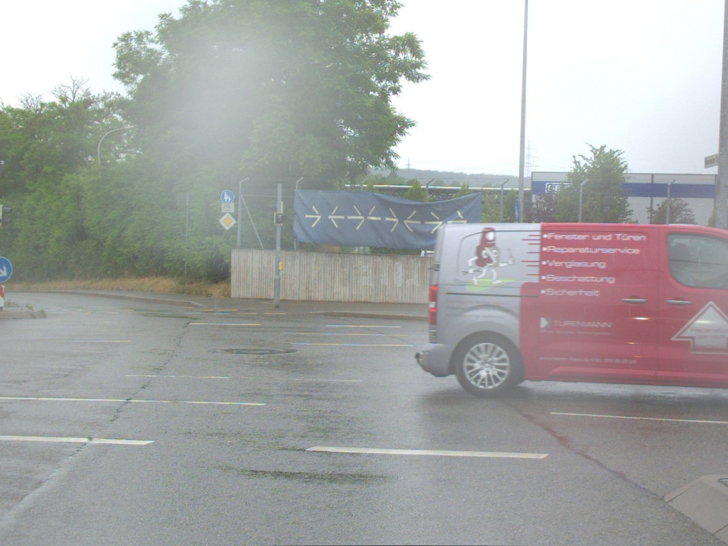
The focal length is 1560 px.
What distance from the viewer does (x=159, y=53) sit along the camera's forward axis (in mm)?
58722

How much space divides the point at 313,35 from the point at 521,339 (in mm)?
32042

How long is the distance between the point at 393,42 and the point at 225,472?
4134 cm

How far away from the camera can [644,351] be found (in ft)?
51.6

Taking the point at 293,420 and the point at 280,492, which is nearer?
the point at 280,492

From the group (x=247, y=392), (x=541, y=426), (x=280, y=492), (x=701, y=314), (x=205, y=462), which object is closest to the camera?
(x=280, y=492)

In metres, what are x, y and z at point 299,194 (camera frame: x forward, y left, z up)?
(48.80, 2.03, 2.43)

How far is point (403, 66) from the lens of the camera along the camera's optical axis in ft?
164

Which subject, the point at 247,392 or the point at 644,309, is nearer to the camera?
the point at 644,309

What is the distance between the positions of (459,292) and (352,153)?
3409 centimetres

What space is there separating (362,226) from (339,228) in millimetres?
934

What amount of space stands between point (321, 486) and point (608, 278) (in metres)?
6.45

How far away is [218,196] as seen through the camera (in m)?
54.9

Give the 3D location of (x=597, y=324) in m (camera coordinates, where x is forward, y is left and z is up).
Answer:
(15.85, -2.38, -0.52)

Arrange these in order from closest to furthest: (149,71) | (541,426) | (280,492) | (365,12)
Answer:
(280,492)
(541,426)
(365,12)
(149,71)

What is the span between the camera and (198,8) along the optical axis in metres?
57.3

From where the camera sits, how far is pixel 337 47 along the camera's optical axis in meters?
48.0

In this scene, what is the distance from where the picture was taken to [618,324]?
15798mm

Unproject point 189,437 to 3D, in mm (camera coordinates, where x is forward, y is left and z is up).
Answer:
(12719, 1416, -1326)

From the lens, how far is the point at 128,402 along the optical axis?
51.8 feet

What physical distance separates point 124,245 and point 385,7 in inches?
974

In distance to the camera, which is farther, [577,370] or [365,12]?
[365,12]

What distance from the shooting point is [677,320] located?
15.6 metres
